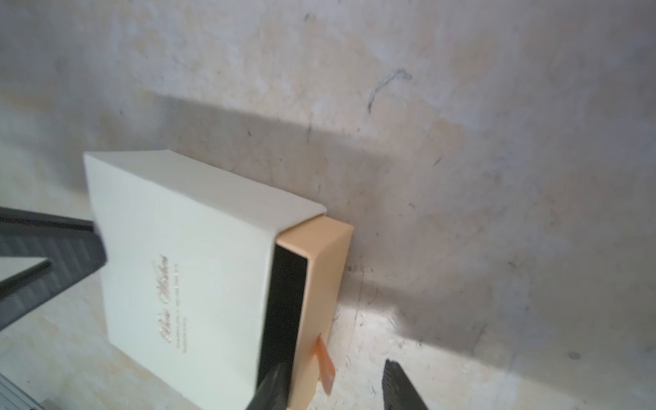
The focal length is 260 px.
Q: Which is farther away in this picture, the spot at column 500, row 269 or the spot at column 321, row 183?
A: spot at column 321, row 183
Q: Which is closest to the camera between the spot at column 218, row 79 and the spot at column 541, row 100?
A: spot at column 541, row 100
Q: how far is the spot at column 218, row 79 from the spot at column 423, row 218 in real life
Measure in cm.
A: 10.3
